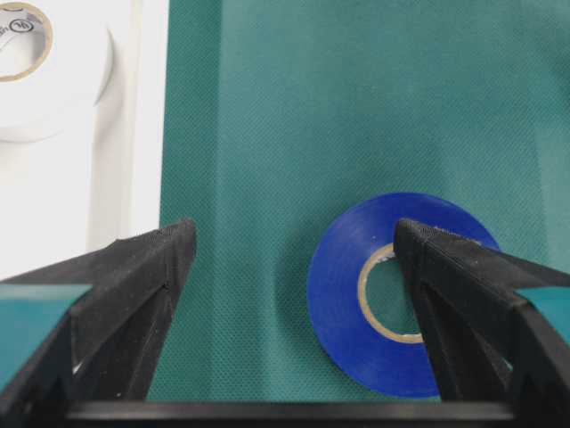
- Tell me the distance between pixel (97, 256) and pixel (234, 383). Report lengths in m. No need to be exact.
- Going straight from pixel (97, 256) to pixel (234, 383) covers 0.11 m.
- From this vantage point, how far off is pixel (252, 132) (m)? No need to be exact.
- Along the camera's viewing axis, pixel (252, 132) is 0.25 m out.
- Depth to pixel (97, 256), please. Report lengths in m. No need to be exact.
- As far as I can tell, pixel (97, 256) is 0.13 m from the camera.
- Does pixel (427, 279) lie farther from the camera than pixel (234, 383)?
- no
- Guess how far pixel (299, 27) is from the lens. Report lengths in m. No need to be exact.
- Pixel (299, 27) lies at roughly 0.26 m from the camera.
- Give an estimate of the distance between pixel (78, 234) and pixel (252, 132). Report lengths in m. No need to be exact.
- Straight-line distance, pixel (78, 234) to pixel (252, 132): 0.09 m.
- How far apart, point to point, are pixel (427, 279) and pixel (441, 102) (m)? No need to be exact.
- A straight line from pixel (427, 279) to pixel (441, 102) would be 0.13 m long.
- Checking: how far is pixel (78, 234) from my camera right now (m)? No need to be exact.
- The camera's distance to pixel (78, 234) comes out to 0.24 m.
